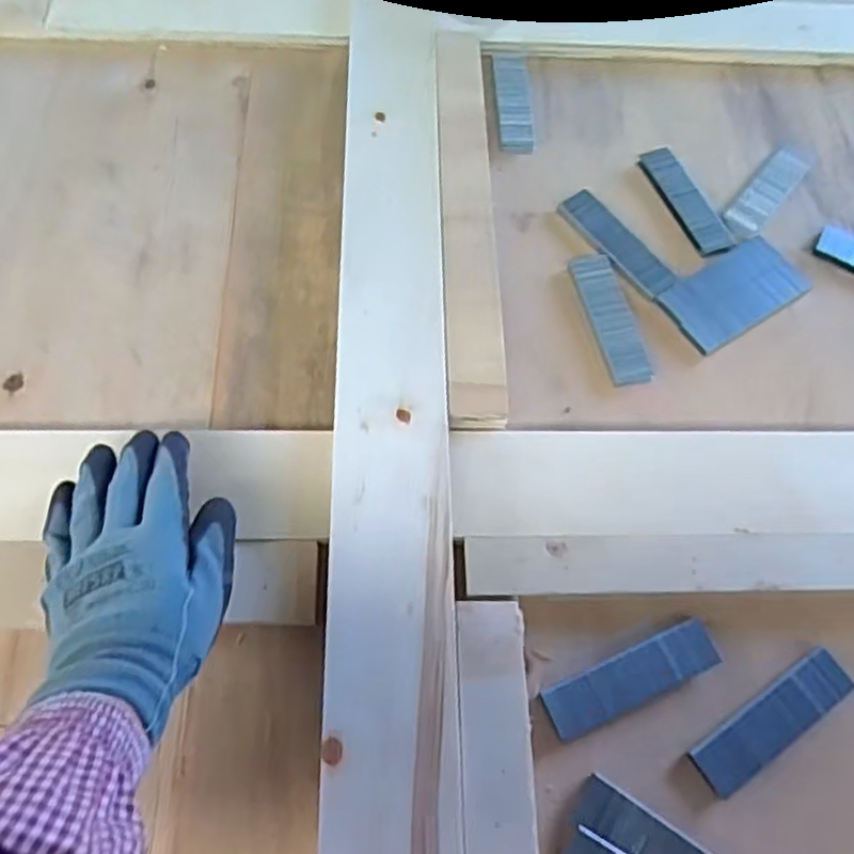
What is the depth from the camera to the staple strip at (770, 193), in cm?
58.7
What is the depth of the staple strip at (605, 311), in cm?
52.8
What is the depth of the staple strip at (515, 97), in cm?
61.5
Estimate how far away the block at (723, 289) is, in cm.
54.1
